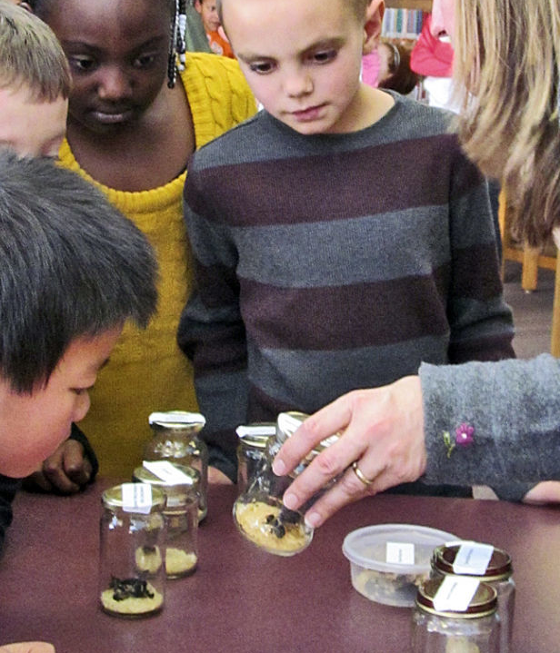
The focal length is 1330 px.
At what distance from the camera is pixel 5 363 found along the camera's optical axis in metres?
1.06

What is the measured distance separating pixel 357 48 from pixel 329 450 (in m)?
0.86

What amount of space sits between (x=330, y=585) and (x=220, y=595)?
0.35ft

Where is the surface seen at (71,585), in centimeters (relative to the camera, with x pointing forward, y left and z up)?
(130, 20, -25)

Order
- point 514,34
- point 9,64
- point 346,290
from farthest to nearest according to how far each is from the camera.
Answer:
point 346,290
point 9,64
point 514,34

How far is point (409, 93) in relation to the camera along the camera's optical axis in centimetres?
603

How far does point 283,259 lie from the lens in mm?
1812

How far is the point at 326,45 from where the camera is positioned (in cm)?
171

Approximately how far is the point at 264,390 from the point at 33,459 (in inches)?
29.4

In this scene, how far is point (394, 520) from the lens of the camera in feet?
4.86

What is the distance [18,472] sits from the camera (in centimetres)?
112

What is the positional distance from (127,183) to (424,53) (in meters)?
3.05

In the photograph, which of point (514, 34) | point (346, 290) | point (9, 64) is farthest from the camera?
point (346, 290)

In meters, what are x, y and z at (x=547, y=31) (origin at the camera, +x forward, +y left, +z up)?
(1.14, -0.23, 0.26)

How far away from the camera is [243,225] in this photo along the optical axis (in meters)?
1.82

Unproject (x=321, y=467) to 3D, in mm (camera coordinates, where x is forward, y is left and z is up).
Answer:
(1065, -33, -111)

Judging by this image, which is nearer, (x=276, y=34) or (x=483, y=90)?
(x=483, y=90)

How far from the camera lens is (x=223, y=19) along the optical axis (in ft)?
5.77

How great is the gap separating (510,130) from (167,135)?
0.85 m

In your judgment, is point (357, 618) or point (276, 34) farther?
point (276, 34)

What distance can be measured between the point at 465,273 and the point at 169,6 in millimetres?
558

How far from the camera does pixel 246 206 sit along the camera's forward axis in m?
1.82

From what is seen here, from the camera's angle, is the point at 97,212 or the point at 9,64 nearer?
the point at 97,212
